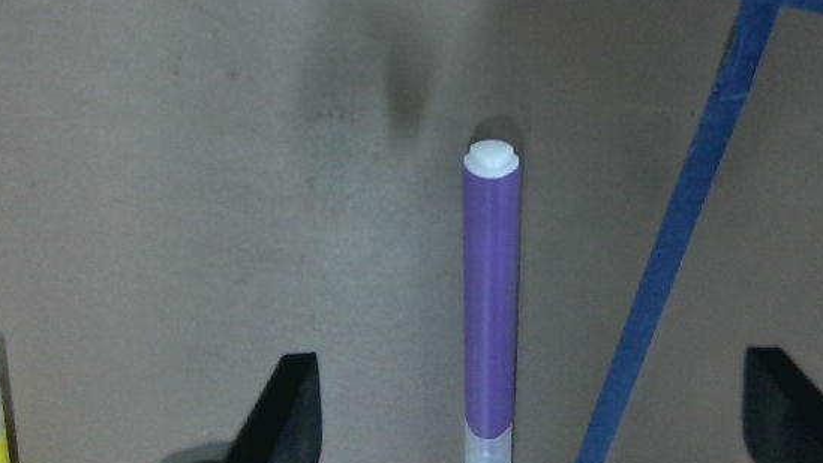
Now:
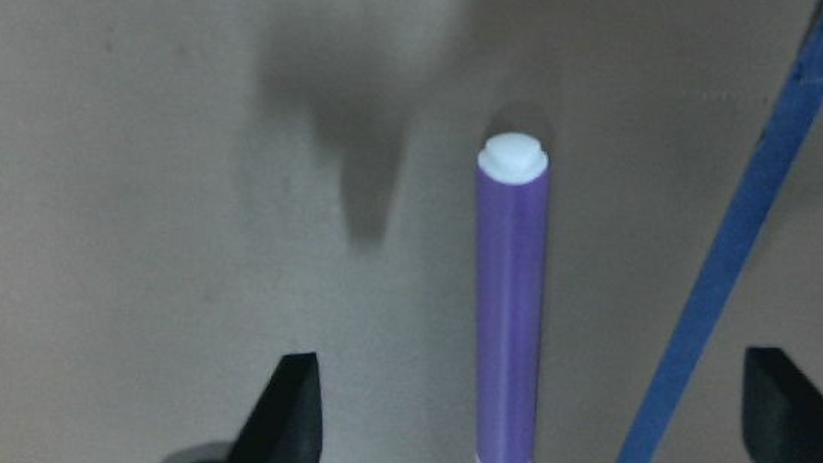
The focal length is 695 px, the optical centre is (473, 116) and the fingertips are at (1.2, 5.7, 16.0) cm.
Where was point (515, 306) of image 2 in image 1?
[495, 283]
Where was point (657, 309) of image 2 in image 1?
[615, 290]
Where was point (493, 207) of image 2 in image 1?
[475, 199]
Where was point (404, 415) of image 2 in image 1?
[404, 386]
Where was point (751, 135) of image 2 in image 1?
[684, 142]
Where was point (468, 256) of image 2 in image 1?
[457, 244]
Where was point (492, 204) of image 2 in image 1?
[474, 196]
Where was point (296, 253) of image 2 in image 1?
[316, 241]
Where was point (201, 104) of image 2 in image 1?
[245, 116]
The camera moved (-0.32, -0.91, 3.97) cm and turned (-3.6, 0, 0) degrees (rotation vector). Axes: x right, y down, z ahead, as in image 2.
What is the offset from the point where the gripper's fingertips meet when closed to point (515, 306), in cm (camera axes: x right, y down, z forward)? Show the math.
Same point in image 1: (495, 283)
Lens distortion: small
With the camera's turn undone = (495, 283) rotated by (3.6, 0, 0) degrees = (495, 237)
Disparity in y = 237 - 306 = -69 px
Pixels from centre = 237 - 116 = 121 px
Depth = (focal length * move down - pixels from centre * move ahead) / disparity = (695 * (-0.91) - 121 * 3.97) / (-69) = (-632.45 - 480.37) / (-69) = -1112.82 / (-69) = 16.1 cm
Right of the camera = (x - centre x) * depth / focal length = (515 - 473) * 16.1 / 695 = 1.0 cm
Down from the camera = (y - centre y) * depth / focal length = (306 - 116) * 16.1 / 695 = 4.4 cm
From the fingertips = (right, down, depth) - fingertips = (1.0, 4.4, 16.1) - (1.2, 5.7, 16.0) = (-0.2, -1.3, 0.1) cm
If I closed now, would that point be between the fingertips? maybe
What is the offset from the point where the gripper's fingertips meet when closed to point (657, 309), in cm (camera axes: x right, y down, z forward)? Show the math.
Same point in image 1: (615, 290)
Lens distortion: small
With the camera's turn undone = (615, 290) rotated by (3.6, 0, 0) degrees = (613, 244)
Disparity in y = 244 - 309 = -65 px
Pixels from centre = 244 - 116 = 128 px
Depth = (focal length * move down - pixels from centre * move ahead) / disparity = (695 * (-0.91) - 128 * 3.97) / (-65) = (-632.45 - 508.16) / (-65) = -1140.61 / (-65) = 17.5 cm
Right of the camera = (x - centre x) * depth / focal length = (657 - 473) * 17.5 / 695 = 4.6 cm
Down from the camera = (y - centre y) * depth / focal length = (309 - 116) * 17.5 / 695 = 4.9 cm
From the fingertips = (right, down, depth) - fingertips = (4.6, 4.9, 17.5) - (1.2, 5.7, 16.0) = (3.4, -0.8, 1.5) cm
If I closed now, would that point be between the fingertips? no
